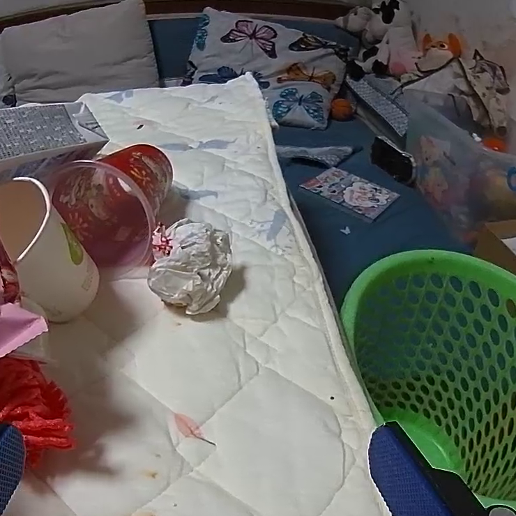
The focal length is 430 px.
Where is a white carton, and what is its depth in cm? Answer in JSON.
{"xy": [24, 138], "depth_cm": 23.3}
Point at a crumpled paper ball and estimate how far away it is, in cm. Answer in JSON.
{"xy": [194, 267], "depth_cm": 26.2}
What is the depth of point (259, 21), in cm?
137.4
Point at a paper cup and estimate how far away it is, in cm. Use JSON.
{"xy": [48, 253], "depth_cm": 21.7}
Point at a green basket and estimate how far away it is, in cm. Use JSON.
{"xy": [473, 385], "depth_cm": 42.1}
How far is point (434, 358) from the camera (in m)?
0.444
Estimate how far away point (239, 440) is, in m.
0.214
